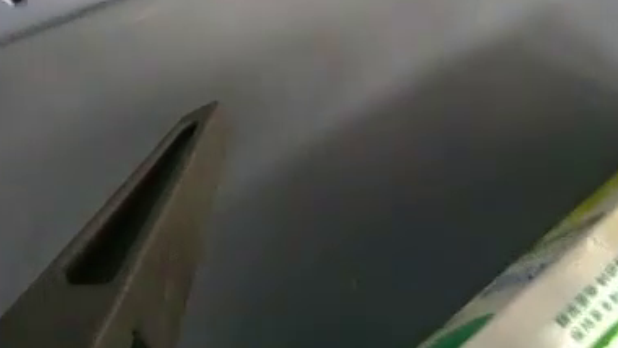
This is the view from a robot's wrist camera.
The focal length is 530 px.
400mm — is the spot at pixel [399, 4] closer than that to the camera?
yes
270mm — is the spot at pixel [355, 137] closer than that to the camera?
yes
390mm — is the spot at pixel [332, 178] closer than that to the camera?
yes
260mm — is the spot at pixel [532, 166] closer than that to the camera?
yes
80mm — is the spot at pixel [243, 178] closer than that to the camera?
no
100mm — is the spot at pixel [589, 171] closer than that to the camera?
no
